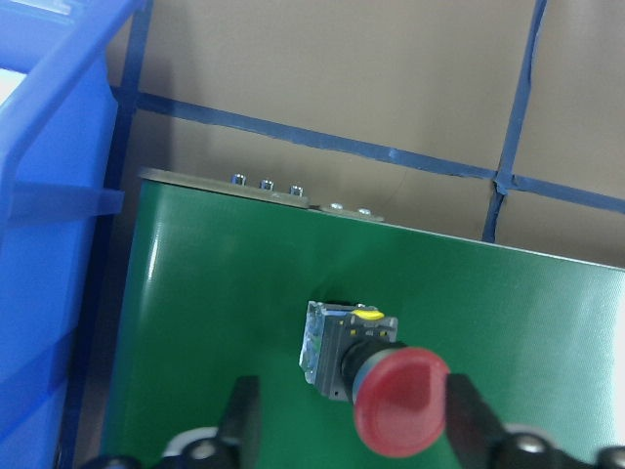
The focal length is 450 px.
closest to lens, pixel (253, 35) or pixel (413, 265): pixel (413, 265)
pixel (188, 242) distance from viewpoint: 210mm
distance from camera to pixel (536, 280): 237mm
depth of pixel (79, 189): 201mm
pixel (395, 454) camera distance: 165mm
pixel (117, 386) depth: 211mm
